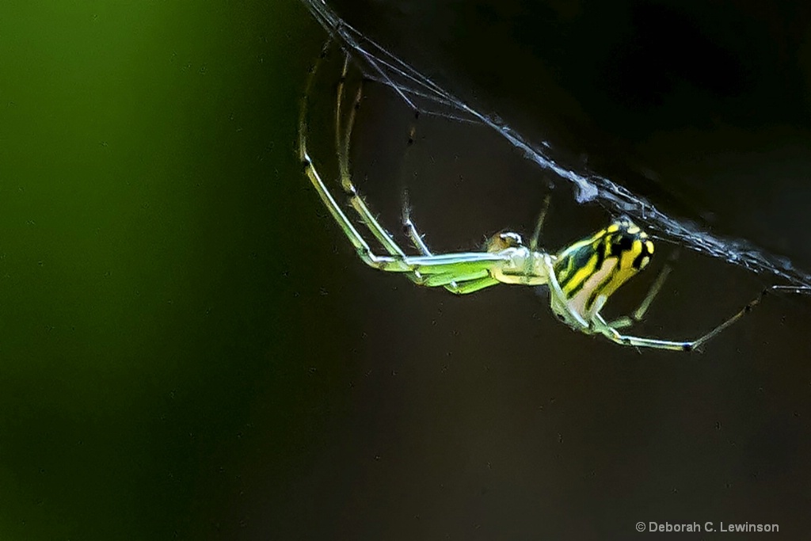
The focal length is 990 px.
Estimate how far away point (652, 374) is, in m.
0.040
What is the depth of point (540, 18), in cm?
3.8
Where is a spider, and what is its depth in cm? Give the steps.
Position in the image: (505, 250)
Edge pixels: (302, 161), (720, 332)
Span in the image = sqrt((720 - 302)**2 + (332 - 161)**2) = 452 px
Real span ~ 1.6 cm
Distance from the camera = focal length * real span / span in the image = 990 * 1.6 / 452 = 3.5 cm
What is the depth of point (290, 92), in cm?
3.7
